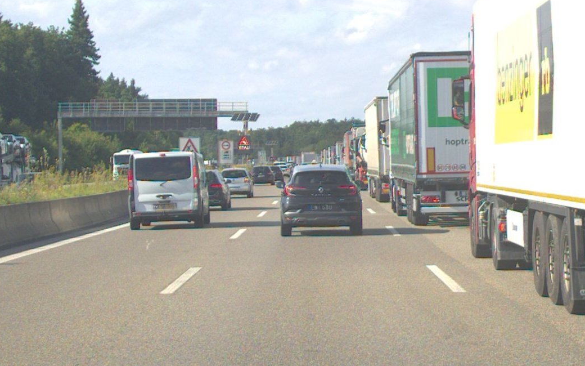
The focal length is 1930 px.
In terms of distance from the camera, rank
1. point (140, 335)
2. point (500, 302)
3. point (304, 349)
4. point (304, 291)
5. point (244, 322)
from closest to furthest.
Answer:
point (304, 349), point (140, 335), point (244, 322), point (500, 302), point (304, 291)

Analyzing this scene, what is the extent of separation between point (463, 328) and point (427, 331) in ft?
1.65

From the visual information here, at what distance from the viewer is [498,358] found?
49.3 ft

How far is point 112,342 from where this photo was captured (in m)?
16.8

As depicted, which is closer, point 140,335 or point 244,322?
point 140,335

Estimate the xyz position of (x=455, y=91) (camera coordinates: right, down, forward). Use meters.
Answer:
(3.72, -2.08, 43.99)

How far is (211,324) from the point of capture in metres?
18.6

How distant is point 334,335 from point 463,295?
17.2 ft

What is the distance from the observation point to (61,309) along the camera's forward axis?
20429 mm

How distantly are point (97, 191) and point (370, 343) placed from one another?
131 feet

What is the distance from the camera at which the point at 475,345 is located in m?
16.2

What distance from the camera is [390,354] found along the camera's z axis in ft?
51.1

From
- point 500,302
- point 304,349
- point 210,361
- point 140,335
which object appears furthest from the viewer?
point 500,302

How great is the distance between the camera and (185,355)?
1542 centimetres

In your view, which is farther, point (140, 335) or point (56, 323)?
point (56, 323)

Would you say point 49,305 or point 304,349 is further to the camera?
point 49,305

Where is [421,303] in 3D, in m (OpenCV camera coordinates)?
(1.40, 1.31, 21.07)

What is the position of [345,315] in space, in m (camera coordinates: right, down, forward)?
(0.54, 1.32, 19.36)

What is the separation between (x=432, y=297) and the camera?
22.0 meters

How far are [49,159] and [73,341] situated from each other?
38.2 metres

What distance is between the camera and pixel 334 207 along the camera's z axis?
4066 centimetres

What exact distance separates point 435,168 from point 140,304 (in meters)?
23.5

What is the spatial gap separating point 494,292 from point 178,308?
4.35 metres
